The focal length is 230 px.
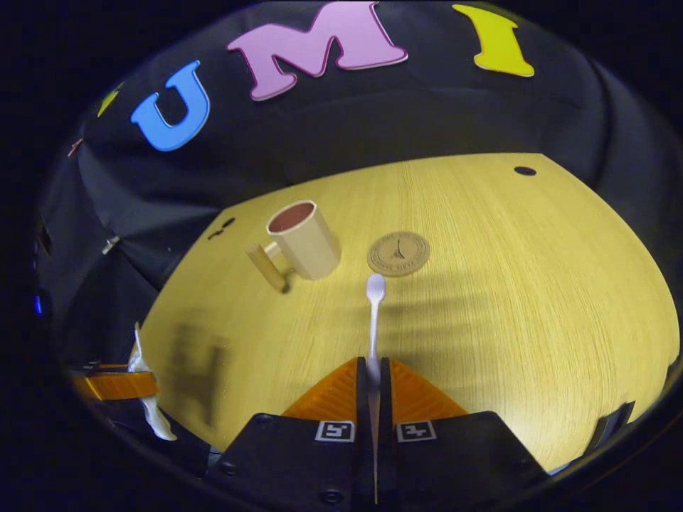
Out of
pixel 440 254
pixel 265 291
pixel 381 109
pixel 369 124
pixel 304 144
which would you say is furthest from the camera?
pixel 304 144

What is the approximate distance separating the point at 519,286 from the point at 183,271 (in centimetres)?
76.5

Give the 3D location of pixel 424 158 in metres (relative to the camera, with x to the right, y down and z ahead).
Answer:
(0.212, -0.296, 0.528)

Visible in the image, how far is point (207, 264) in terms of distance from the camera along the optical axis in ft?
1.71

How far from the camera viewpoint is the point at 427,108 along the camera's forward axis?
1.289 ft

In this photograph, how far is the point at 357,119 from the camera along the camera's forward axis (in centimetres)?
44.6

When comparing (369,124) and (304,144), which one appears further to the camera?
(304,144)

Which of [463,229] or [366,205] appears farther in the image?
[366,205]

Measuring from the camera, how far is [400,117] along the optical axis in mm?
428

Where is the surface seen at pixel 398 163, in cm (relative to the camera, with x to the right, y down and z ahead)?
(14.5, -28.3, 55.2)

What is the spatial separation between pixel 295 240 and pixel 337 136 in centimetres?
37.3

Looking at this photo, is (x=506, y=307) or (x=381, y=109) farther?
(x=381, y=109)

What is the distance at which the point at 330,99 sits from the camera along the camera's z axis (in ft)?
1.31

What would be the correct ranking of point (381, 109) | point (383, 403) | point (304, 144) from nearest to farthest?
point (383, 403)
point (381, 109)
point (304, 144)

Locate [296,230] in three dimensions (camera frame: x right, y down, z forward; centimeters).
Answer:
(-5.6, -3.6, 27.8)

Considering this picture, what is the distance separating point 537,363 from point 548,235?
21.6cm

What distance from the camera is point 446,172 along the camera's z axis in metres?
0.45

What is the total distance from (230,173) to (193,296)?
418mm

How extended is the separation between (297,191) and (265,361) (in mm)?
515

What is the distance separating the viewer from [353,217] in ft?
1.40

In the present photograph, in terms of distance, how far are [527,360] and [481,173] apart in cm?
43.4

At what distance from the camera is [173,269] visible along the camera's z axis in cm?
86.8

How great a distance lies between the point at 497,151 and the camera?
447 millimetres
